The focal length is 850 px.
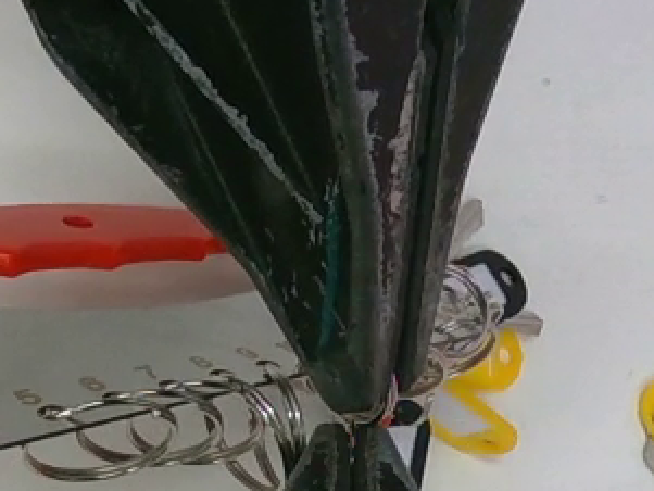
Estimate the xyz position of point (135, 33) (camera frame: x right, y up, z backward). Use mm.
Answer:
(-27, 30, -126)

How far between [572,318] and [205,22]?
18.7cm

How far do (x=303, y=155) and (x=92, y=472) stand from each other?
116 millimetres

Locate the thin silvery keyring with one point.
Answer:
[448, 348]

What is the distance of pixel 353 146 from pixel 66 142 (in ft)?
0.45

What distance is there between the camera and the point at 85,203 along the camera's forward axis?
0.708 ft

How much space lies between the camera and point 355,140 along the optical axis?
100 mm

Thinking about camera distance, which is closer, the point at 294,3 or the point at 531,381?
the point at 294,3

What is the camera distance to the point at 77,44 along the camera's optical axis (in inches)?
5.02

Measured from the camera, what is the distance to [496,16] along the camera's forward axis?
10.5cm

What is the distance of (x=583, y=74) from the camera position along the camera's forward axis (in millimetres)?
294

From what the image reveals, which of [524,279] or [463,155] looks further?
[524,279]

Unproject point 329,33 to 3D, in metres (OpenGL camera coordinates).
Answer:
(0.000, 0.021, -0.090)

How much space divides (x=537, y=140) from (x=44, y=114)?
15.1 cm

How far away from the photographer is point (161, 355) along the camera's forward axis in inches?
6.70

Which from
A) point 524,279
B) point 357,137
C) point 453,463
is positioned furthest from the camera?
point 524,279

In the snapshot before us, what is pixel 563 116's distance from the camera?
0.29 metres

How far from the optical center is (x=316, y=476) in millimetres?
111
